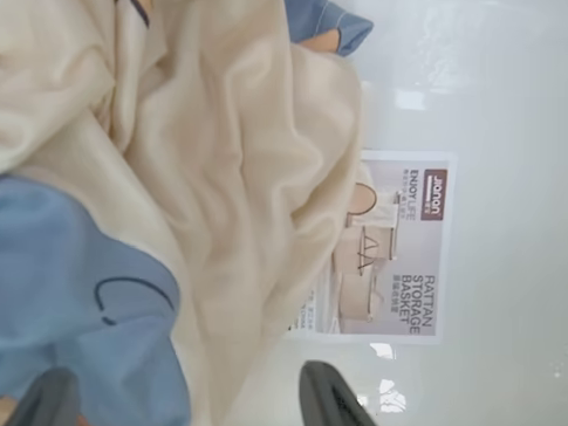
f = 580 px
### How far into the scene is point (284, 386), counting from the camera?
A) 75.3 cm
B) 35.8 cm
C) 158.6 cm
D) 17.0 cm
D

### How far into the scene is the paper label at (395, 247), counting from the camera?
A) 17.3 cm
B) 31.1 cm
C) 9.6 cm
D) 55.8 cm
A

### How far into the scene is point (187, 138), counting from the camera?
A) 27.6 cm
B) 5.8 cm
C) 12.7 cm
C

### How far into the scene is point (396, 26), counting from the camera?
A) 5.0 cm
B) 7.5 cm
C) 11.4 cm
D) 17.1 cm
D

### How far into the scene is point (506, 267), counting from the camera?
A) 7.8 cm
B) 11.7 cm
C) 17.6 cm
C

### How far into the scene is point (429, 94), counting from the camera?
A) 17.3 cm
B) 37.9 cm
A

